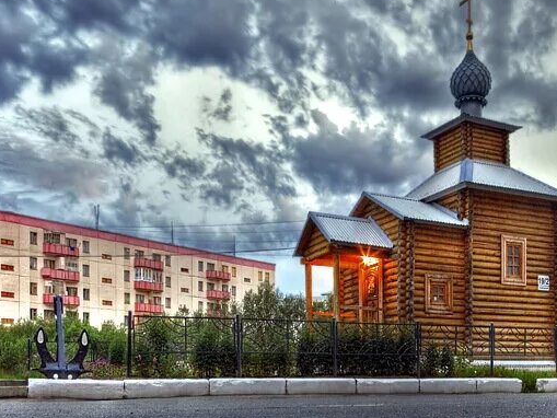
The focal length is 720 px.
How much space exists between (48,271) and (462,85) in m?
43.4

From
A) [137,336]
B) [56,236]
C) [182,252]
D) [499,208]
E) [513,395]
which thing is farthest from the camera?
[182,252]

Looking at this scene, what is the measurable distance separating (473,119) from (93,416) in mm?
23661

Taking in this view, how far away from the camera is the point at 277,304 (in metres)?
35.9

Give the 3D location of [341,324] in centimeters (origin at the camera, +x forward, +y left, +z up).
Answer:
(1672, -148, -267)

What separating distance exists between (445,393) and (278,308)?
831 inches

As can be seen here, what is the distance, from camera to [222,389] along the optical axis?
42.9ft

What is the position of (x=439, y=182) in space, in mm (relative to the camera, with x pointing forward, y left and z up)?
(28775, -6474, 1079)

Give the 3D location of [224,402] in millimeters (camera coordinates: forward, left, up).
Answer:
(11120, 817, -2955)

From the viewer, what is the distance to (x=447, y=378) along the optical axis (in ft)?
50.0

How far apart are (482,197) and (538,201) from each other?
2.98 m

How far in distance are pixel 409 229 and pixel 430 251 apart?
3.85ft

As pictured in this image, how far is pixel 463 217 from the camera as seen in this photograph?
86.7 feet

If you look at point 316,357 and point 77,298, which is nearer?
point 316,357

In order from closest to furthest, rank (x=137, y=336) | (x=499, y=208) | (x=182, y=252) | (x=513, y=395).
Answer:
(x=513, y=395), (x=137, y=336), (x=499, y=208), (x=182, y=252)

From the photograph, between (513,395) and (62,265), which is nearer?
(513,395)

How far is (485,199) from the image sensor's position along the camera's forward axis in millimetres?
26798

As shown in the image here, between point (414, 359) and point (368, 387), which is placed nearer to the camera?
point (368, 387)

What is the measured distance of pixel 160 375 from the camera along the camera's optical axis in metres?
14.9

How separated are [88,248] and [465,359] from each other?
2112 inches

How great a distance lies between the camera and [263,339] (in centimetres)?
1553

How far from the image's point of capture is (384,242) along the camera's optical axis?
25469mm

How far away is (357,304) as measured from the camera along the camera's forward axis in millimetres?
28368
